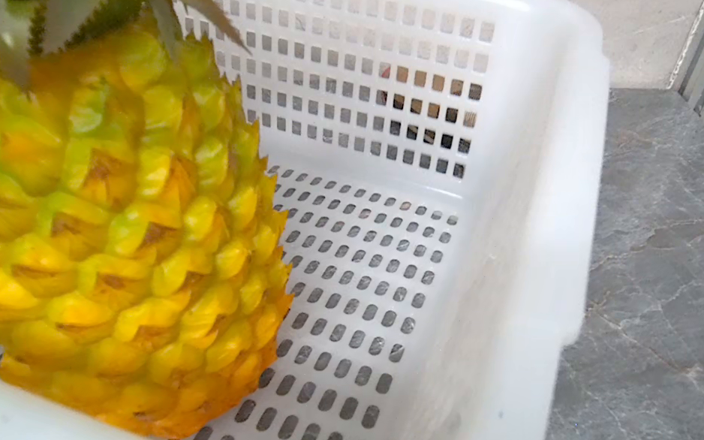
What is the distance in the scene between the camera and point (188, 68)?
0.474ft

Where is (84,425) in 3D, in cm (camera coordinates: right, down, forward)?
(-4.6, 3.4, 9.1)

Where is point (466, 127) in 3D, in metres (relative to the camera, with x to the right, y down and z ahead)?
(0.062, -0.045, 0.273)

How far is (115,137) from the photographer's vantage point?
5.11 inches

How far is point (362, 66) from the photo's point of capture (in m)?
0.29

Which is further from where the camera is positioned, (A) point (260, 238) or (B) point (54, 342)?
(A) point (260, 238)

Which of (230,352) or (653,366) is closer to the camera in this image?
(230,352)

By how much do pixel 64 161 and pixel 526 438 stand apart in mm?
116

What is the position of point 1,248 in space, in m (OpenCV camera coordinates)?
(-0.083, 0.008, 0.132)

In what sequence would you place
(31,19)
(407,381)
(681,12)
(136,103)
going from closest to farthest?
(31,19), (136,103), (407,381), (681,12)

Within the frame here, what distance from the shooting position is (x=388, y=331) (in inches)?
8.54

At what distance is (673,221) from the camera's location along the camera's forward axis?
0.929ft

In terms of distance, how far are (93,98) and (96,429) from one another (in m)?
0.07

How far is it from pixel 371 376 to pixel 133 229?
0.356 feet

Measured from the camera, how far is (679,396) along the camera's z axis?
7.72 inches

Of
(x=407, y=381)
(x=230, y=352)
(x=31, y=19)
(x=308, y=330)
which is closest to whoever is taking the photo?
(x=31, y=19)

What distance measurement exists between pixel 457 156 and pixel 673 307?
0.13 metres

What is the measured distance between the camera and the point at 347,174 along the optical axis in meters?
0.30

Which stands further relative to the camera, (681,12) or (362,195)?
(681,12)

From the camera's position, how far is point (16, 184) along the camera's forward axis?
128mm

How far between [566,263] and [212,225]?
0.303ft

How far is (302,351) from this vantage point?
0.706ft

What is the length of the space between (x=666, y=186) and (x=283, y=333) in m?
0.26
